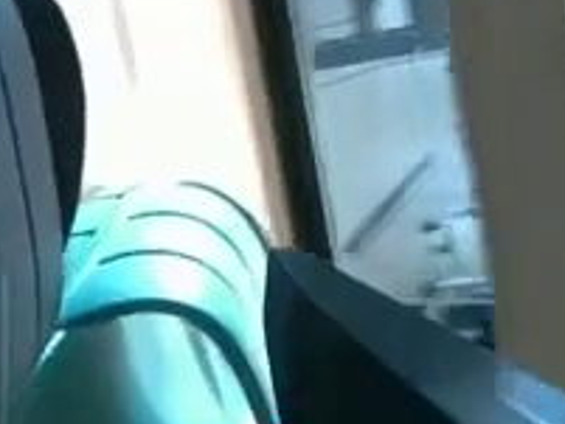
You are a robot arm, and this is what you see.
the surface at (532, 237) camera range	10.5 centimeters
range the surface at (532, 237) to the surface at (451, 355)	2.6 centimeters
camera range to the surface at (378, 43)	343.9 centimeters
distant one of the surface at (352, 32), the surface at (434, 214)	the surface at (434, 214)
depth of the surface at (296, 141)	47.9 centimeters
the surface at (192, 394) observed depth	29.7 centimeters
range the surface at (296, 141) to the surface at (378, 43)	303.3 centimeters
